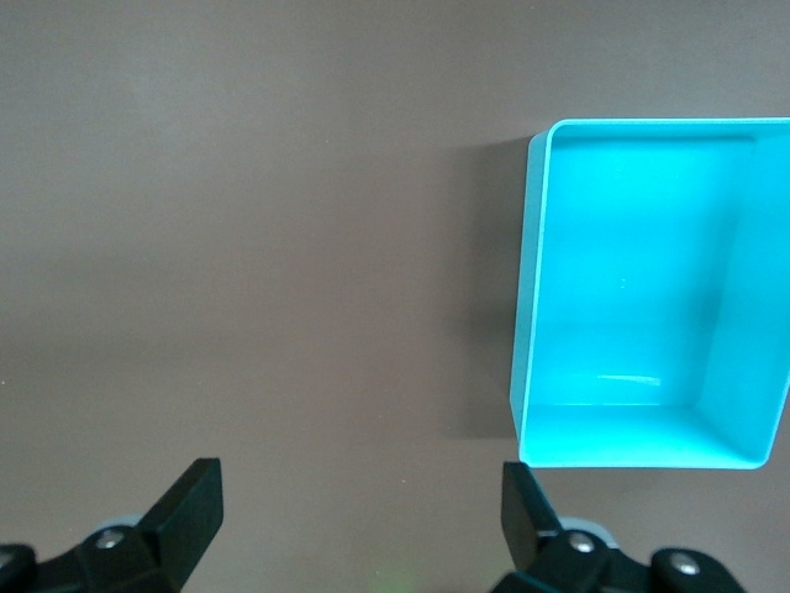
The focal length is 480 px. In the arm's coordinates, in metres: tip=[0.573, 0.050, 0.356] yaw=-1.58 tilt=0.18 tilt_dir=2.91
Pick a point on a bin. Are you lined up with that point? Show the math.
Bin: pixel (532, 308)
Spot straight below the gripper: (396, 259)
Offset right in the picture ≈ 0.120 m
Offset up in the picture ≈ -0.023 m
Picture right, in the arm's axes = (cos(yaw), sin(yaw)) = (cos(-1.58), sin(-1.58)) = (-0.009, -1.000)
Picture up, in the arm's axes = (-sin(yaw), cos(yaw)) = (1.000, -0.009)
Move = offset right · picture right + offset up · picture up = 0.120 · (-0.009, -1.000) + (-0.023) · (1.000, -0.009) = (-0.024, -0.120) m
Goal = tip + move = (0.573, 0.050) + (-0.024, -0.120) = (0.549, -0.070) m
Distance to move = √((-0.024)² + (-0.120)²) = 0.122 m
Lined up (within 0.02 m)? 0.122 ≥ 0.02, so no
